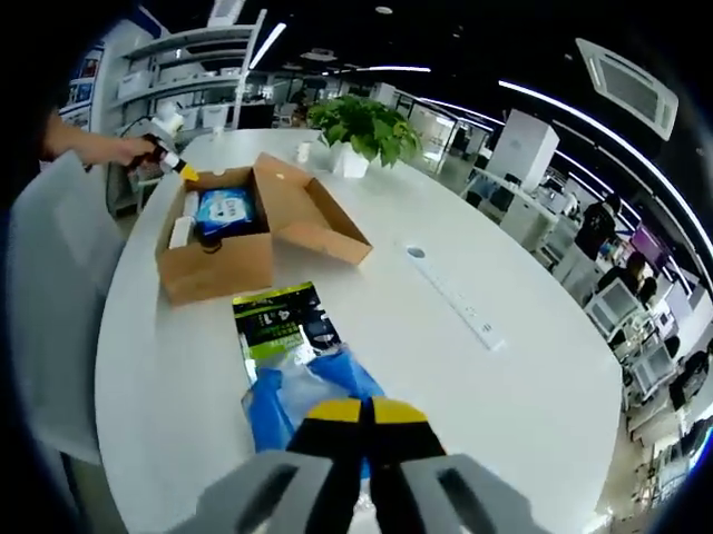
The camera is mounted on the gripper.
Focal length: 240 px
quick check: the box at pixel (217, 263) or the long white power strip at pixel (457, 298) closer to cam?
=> the box
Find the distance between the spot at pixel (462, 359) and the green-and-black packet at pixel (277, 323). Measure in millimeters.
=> 258 mm
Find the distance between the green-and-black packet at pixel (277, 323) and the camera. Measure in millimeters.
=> 272 mm
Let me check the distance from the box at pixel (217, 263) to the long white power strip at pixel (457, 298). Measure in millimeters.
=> 387 mm
